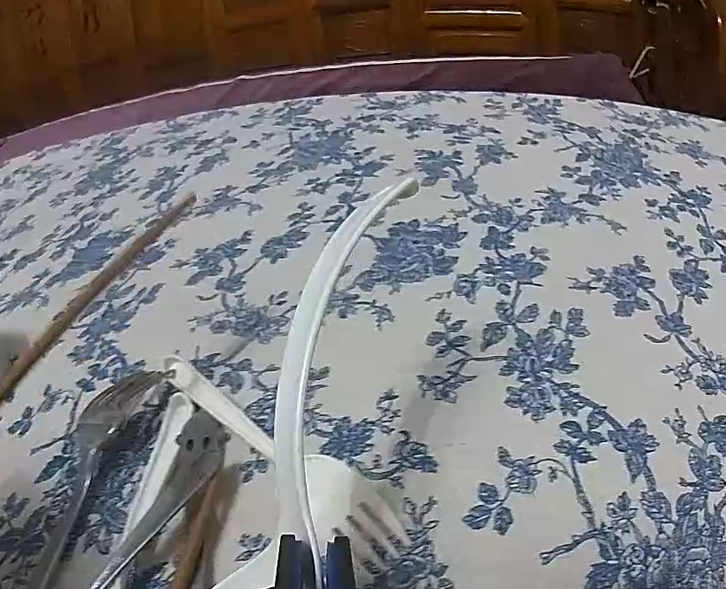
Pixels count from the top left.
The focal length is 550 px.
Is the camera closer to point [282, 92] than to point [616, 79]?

No.

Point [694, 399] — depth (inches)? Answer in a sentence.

I'd estimate 7.7 inches.

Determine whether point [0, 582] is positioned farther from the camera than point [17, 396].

No.

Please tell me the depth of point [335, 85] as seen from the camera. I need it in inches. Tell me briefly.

37.7 inches, roughly.

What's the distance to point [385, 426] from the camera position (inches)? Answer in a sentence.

The camera is 8.2 inches from point [385, 426].

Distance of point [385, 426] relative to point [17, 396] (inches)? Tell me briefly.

8.1 inches or so.

